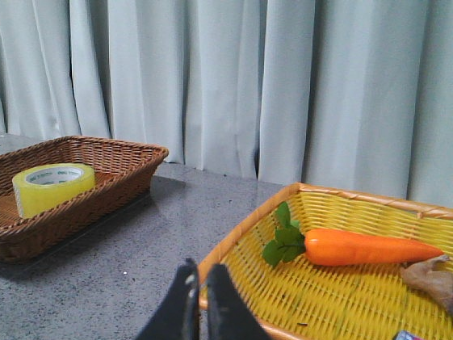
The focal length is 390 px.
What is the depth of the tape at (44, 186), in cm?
52.6
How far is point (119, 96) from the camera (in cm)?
82.4
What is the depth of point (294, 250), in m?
0.45
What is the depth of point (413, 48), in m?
0.55
